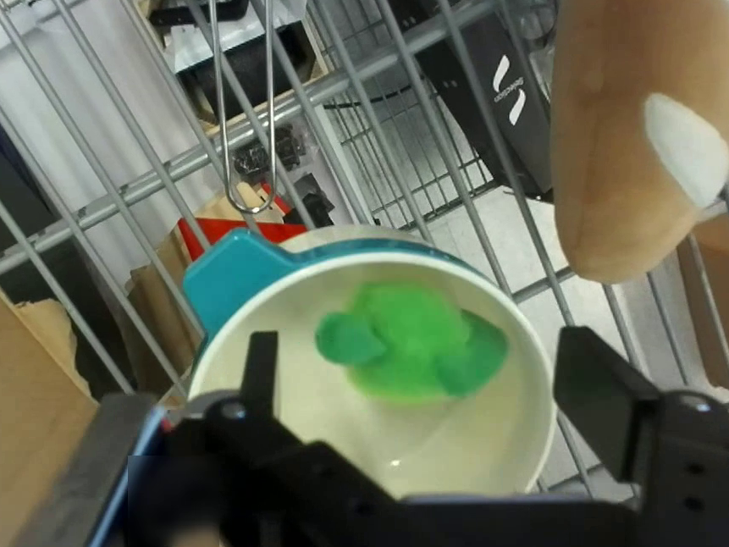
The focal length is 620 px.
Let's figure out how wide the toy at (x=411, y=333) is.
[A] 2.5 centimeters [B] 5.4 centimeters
B
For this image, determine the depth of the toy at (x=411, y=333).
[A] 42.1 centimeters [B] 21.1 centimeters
B
